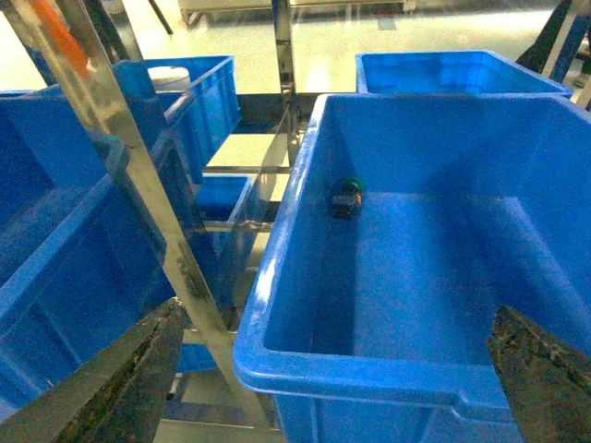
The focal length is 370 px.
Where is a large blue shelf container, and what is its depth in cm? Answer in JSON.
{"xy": [454, 71], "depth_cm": 94.3}
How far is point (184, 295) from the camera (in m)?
0.377
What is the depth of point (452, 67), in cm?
93.9
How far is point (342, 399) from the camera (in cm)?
19.1
